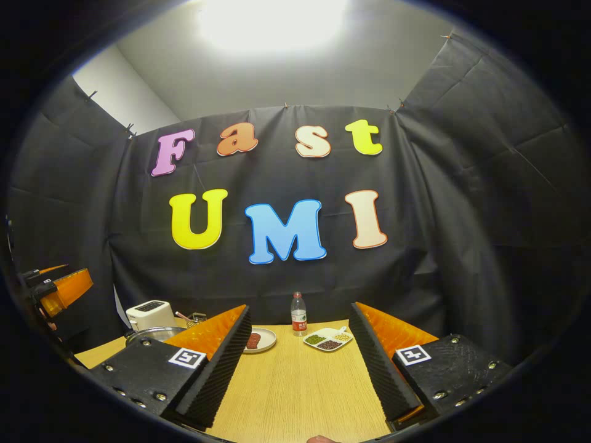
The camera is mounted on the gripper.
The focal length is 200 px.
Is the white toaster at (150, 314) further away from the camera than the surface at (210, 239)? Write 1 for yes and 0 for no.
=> 0
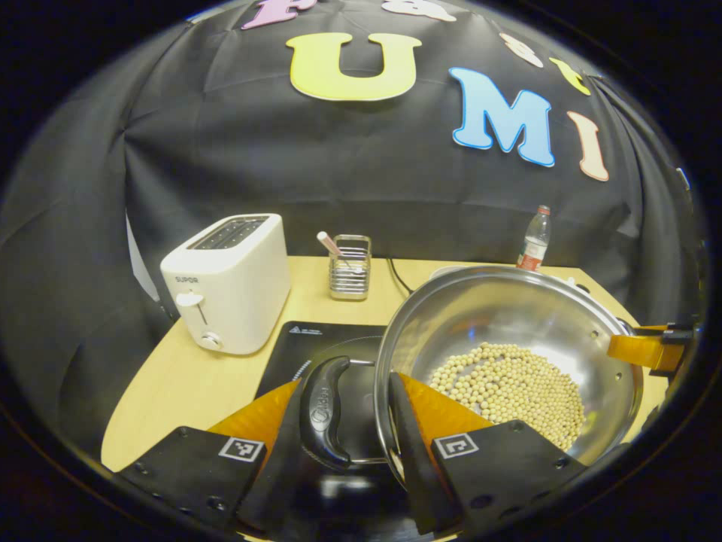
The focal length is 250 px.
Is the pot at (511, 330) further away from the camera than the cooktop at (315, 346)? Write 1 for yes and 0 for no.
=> 0
